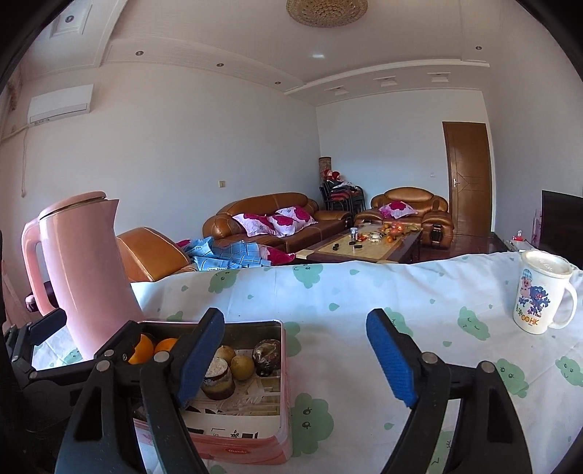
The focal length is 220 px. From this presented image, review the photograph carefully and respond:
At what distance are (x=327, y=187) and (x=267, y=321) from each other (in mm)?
4125

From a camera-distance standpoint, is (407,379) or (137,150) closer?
(407,379)

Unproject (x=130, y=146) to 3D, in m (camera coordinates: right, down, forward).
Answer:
(-1.745, -1.122, 1.726)

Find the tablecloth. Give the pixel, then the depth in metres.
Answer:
[364,292], 0.296 metres

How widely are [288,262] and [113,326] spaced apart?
1432 millimetres

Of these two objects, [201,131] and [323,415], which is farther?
[201,131]

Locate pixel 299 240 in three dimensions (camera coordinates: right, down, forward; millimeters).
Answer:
(60, -116, 2461)

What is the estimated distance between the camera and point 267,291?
12.62 inches

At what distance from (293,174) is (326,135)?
1.39 metres

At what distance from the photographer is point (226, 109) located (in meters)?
2.63

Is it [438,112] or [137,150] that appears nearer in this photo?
[137,150]

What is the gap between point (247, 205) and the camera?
2.79m

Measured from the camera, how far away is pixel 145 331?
0.777ft

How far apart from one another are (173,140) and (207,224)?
1.13 m

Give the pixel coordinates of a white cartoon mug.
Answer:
(539, 295)

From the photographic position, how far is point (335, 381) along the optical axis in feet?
0.64

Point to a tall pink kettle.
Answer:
[84,262]

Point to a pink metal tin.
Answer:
[281,368]

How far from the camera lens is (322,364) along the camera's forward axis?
22.3 cm

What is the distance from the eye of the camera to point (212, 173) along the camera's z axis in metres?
2.63

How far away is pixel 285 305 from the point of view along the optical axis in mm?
306
